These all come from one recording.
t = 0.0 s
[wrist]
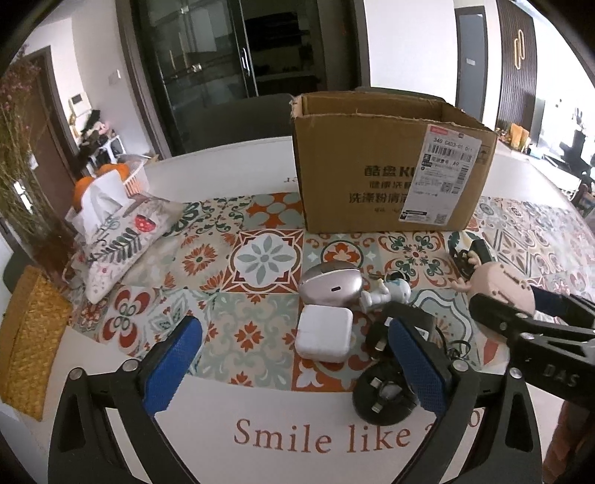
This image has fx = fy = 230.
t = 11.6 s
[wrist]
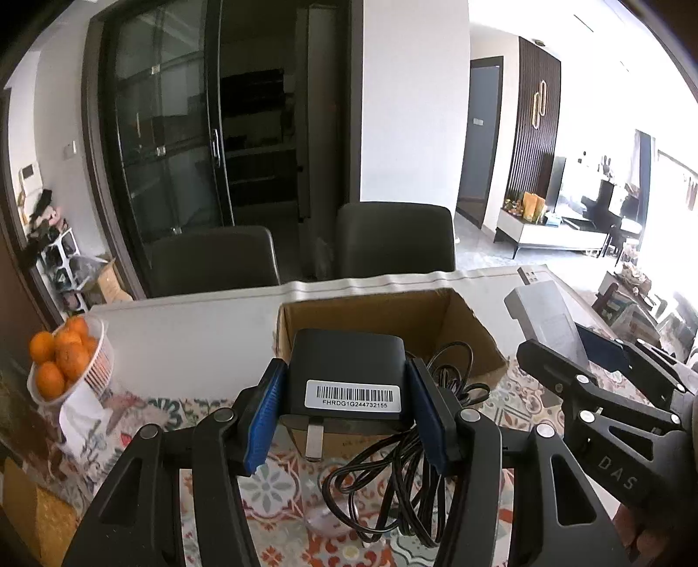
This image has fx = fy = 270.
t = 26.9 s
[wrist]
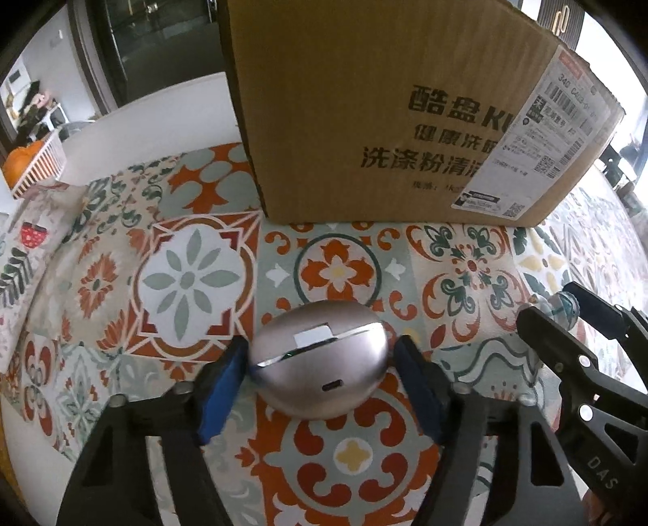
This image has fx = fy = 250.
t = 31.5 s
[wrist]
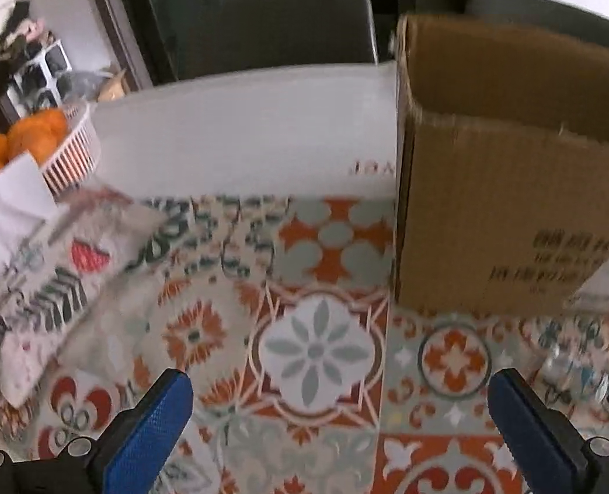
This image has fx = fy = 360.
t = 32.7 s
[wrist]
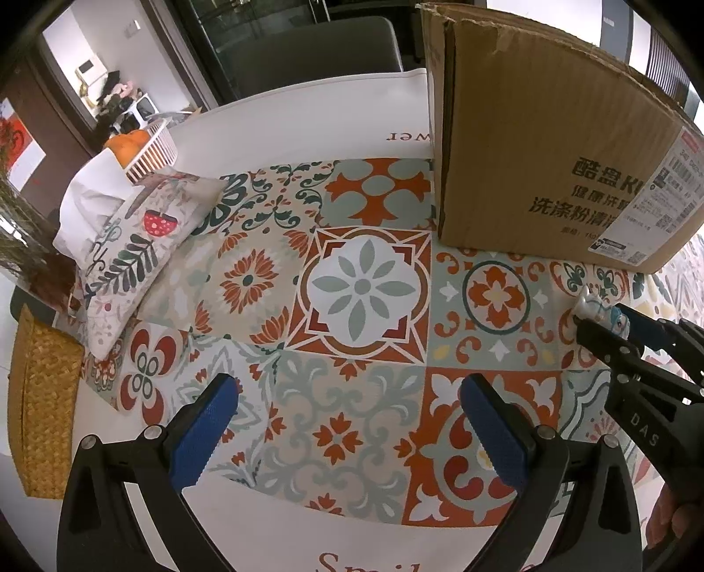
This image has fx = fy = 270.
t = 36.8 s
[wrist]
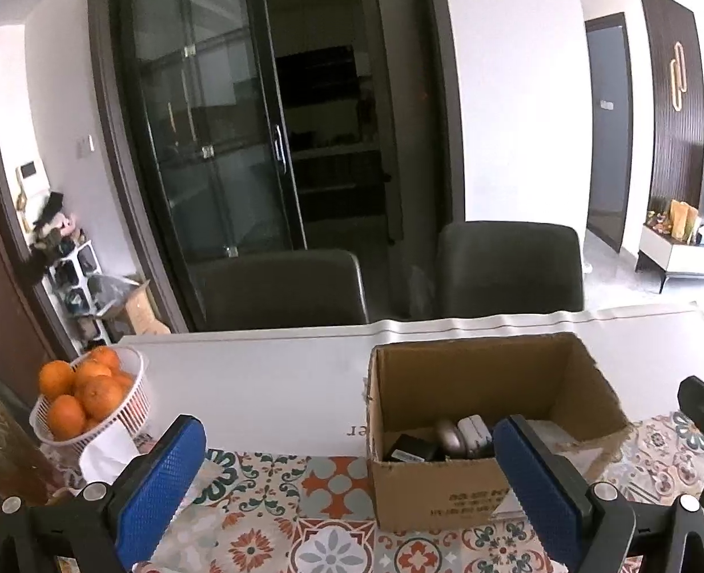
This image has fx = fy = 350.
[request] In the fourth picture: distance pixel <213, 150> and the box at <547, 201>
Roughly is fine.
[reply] approximately 0.35 metres
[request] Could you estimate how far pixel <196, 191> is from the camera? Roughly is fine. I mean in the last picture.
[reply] approximately 1.52 metres
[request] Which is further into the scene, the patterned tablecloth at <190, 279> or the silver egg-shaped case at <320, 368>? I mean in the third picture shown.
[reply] the patterned tablecloth
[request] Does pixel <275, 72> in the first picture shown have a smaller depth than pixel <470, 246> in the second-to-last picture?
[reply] nope
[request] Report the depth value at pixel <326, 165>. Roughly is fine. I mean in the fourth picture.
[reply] approximately 0.35 metres
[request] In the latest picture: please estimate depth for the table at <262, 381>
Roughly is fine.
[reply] approximately 0.56 metres
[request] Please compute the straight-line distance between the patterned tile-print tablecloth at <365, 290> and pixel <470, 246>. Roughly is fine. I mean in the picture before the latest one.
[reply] approximately 0.08 metres
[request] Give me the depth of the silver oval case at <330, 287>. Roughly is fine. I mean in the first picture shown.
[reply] approximately 0.20 metres
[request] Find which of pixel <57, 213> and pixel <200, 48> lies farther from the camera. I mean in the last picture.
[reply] pixel <57, 213>
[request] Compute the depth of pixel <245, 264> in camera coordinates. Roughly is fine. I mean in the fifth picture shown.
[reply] approximately 0.21 metres
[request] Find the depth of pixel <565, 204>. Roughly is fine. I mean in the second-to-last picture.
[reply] approximately 0.11 metres
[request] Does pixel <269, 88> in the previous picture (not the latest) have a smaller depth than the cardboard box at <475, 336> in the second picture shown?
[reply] nope
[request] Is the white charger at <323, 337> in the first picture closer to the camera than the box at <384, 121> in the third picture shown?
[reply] nope
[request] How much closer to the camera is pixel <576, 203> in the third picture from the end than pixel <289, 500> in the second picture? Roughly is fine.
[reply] 0.13 metres
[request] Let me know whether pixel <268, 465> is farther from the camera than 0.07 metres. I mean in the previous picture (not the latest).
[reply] yep
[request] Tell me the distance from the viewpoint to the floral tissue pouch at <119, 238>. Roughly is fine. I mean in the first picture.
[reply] approximately 0.27 metres
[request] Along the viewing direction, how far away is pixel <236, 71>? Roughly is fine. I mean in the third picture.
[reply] approximately 0.06 metres
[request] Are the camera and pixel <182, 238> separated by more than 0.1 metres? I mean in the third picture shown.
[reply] yep
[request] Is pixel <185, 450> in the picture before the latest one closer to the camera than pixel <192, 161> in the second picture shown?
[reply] yep
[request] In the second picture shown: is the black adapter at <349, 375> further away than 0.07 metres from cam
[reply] yep
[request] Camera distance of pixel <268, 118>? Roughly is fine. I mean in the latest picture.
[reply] approximately 1.33 metres
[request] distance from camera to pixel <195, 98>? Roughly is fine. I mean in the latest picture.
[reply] approximately 1.30 metres
